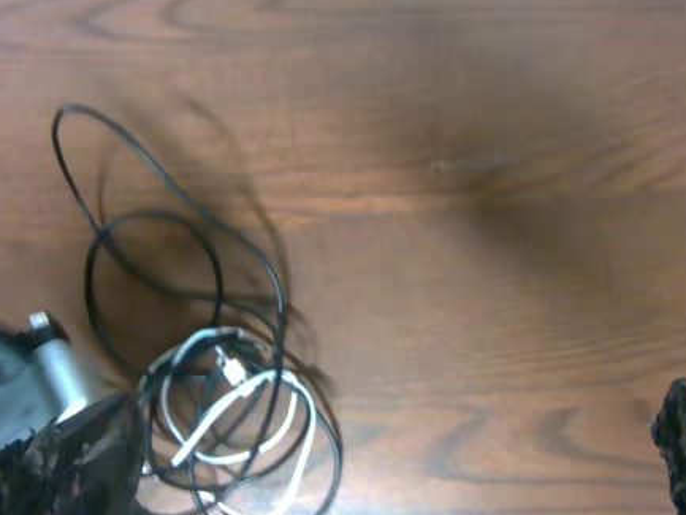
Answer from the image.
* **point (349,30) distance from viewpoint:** 524 mm
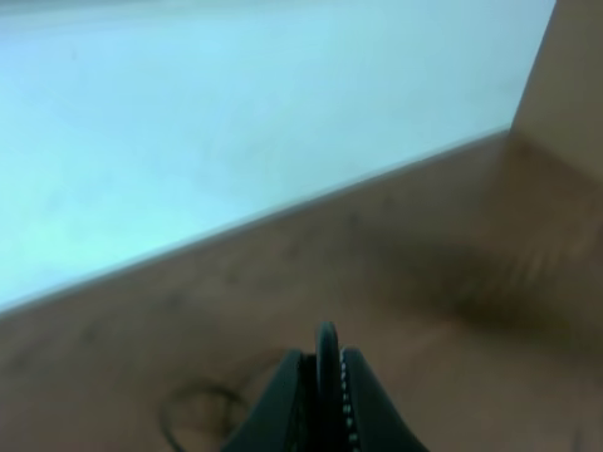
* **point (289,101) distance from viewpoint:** 633 mm
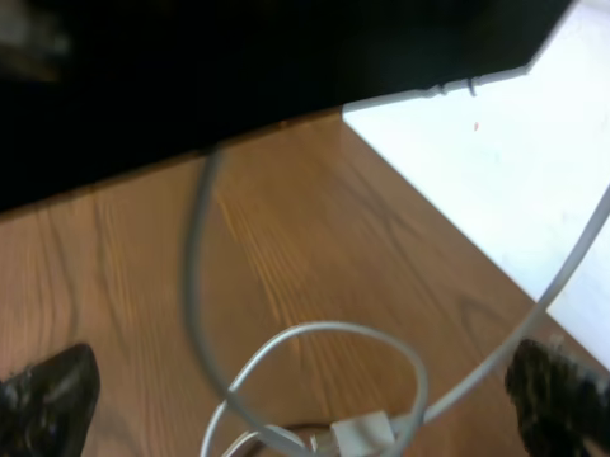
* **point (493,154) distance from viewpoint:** 597 mm
